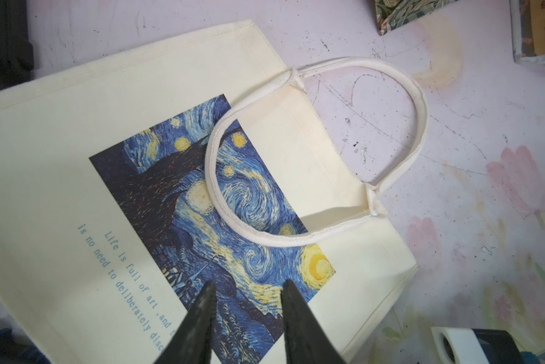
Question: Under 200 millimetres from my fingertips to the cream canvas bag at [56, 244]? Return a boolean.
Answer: true

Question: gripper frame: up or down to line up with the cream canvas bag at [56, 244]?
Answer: down

